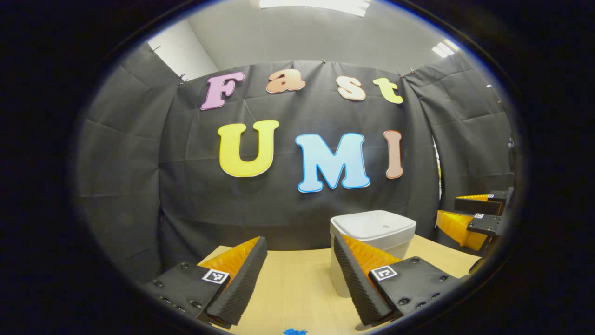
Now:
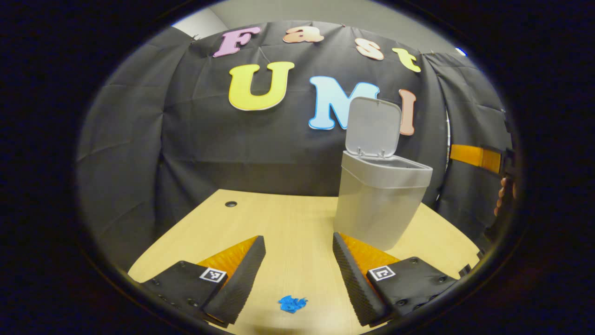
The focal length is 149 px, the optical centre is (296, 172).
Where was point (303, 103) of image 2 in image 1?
[291, 166]
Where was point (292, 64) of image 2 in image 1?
[276, 122]
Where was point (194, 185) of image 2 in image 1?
[195, 239]
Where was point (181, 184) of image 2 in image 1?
[181, 239]
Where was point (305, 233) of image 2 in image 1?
[306, 288]
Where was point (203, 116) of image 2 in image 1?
[197, 177]
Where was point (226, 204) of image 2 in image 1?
hidden
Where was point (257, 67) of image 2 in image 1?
[244, 127]
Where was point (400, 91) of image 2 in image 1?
[385, 133]
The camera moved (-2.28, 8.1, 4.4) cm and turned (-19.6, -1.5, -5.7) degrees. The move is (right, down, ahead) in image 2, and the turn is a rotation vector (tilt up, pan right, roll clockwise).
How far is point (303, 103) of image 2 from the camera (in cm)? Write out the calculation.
In image 1: (291, 166)
Lens distortion: too large to triangulate
Depth ≈ 60.7 cm
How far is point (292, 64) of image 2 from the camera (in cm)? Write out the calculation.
In image 1: (276, 122)
Lens distortion: too large to triangulate
Depth ≈ 54.4 cm
